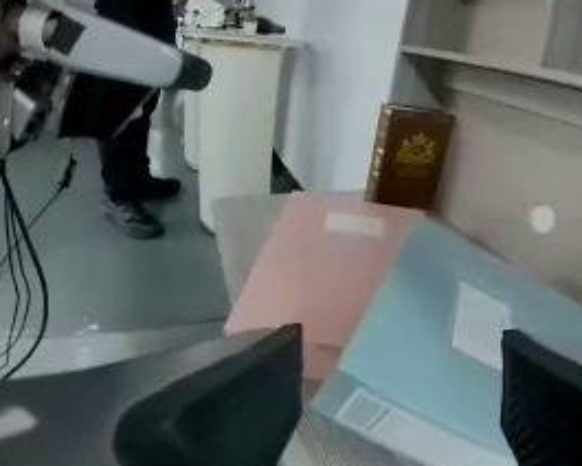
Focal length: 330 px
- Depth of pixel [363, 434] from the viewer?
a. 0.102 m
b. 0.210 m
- b
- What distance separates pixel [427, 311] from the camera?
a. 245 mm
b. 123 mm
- a
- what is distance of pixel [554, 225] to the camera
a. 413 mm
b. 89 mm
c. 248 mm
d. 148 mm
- a
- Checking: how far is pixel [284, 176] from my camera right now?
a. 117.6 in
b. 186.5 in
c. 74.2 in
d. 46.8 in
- c
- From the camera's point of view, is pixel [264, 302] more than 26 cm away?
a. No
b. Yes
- b
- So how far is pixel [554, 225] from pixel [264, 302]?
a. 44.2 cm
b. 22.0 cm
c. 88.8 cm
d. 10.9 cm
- a
